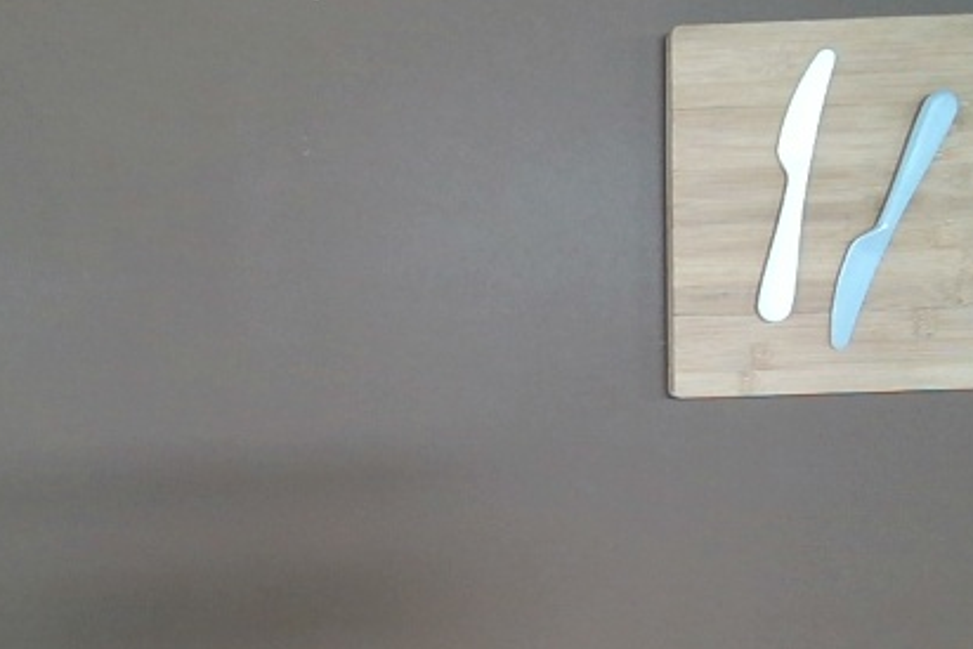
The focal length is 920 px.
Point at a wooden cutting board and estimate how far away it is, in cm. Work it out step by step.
Position in the image: (962, 315)
Endpoints: (924, 18), (937, 388)
Size in the image = sqrt((937 - 924)^2 + (388 - 18)^2) = 370 px
Physical size ≈ 23.8 cm
Depth = focal length * physical size / size in the image = 920 * 23.8 / 370 = 59.2 cm
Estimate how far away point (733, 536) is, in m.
0.637
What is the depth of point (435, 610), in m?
0.648
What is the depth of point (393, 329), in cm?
62.0
